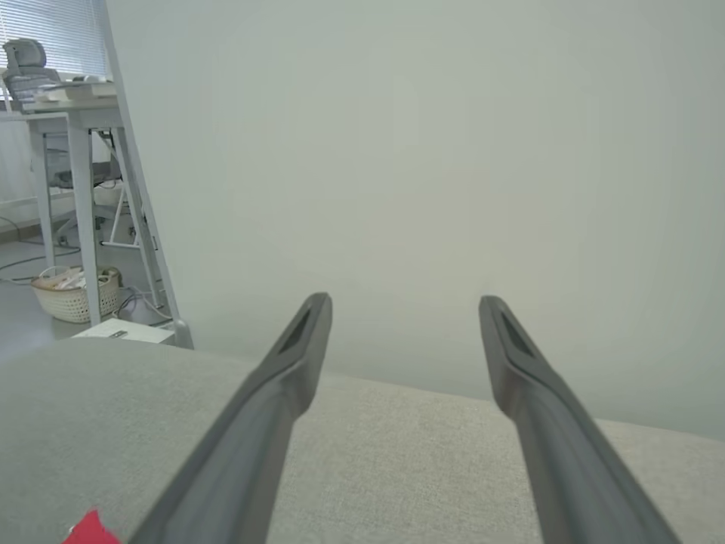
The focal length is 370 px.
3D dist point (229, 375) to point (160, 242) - 19.6 inches
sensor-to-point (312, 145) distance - 25.3 inches
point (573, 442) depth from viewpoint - 2.4 inches
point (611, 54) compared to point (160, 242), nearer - point (611, 54)
